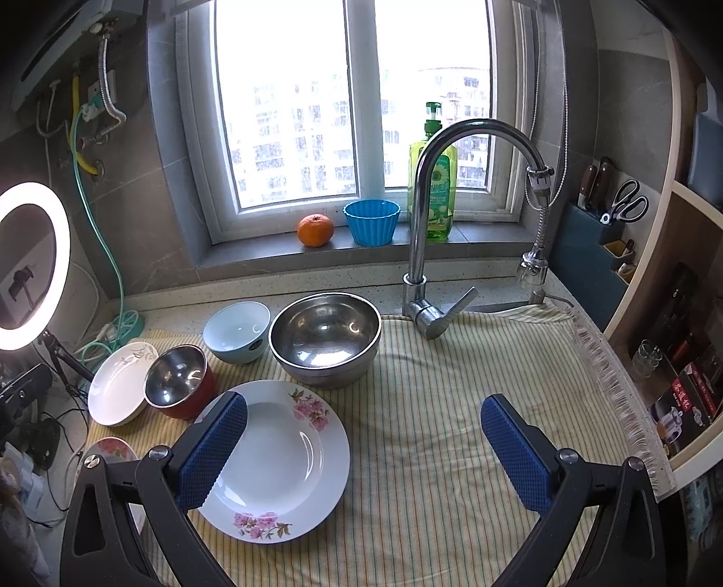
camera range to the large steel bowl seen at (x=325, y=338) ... 390 mm
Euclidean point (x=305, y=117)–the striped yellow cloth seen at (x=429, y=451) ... 648 mm
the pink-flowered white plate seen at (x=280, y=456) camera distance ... 283 mm
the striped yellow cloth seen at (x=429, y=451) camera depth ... 290 mm
